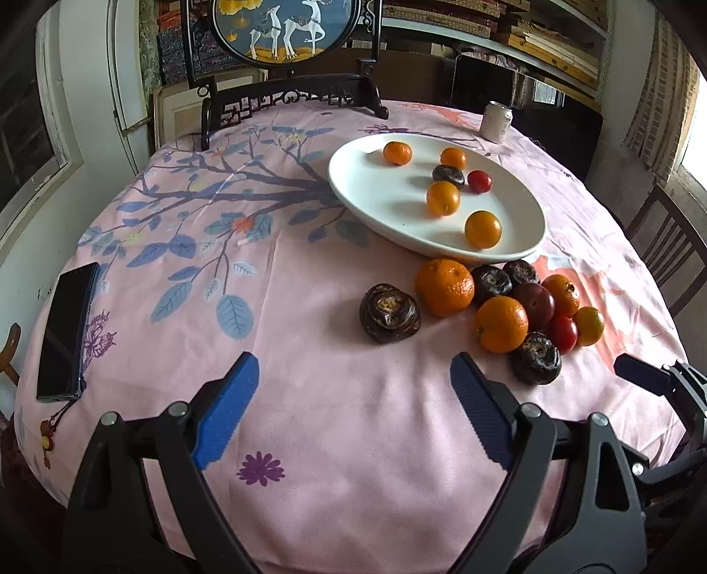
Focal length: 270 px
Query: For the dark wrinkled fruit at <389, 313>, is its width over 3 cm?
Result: yep
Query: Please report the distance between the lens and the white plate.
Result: Roughly 28.8 cm.
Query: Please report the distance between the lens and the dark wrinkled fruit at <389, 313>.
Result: 17.6 cm.
